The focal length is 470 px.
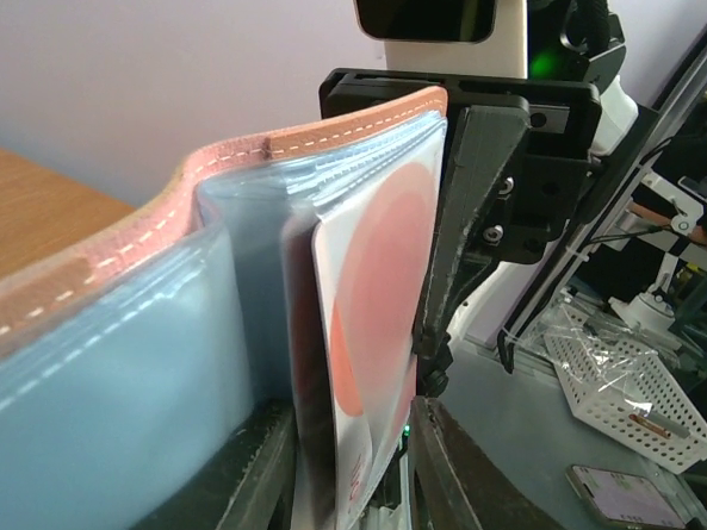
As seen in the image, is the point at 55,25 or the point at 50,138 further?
the point at 50,138

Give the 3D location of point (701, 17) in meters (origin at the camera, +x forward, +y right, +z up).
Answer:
(0.610, 0.459, 0.327)

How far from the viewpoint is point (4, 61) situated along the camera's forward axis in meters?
0.676

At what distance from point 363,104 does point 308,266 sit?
10.2cm

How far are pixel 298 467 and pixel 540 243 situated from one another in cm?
13.4

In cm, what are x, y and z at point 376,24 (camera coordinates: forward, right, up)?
(14.5, 0.7, 7.6)

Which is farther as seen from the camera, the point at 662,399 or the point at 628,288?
the point at 628,288

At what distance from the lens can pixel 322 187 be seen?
7.4 centimetres

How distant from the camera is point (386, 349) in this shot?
0.349 ft

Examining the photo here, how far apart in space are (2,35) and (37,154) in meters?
0.171

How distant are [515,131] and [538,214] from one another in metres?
0.049

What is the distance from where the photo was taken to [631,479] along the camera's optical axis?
0.645 meters

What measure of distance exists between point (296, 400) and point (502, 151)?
0.096 metres

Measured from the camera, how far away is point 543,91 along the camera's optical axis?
0.521ft

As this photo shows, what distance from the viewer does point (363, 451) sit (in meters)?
0.103

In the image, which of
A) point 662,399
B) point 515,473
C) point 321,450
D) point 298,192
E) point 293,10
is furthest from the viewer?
point 662,399

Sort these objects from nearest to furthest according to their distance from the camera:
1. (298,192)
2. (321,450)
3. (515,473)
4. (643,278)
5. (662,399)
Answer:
(298,192)
(321,450)
(515,473)
(662,399)
(643,278)

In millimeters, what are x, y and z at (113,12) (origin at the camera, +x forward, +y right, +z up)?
(642, -337, 356)

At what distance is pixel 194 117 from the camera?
693mm

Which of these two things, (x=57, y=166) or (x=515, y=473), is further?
(x=57, y=166)

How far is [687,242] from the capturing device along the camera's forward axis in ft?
2.332

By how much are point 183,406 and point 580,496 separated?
65.5 centimetres

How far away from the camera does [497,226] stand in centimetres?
16.5
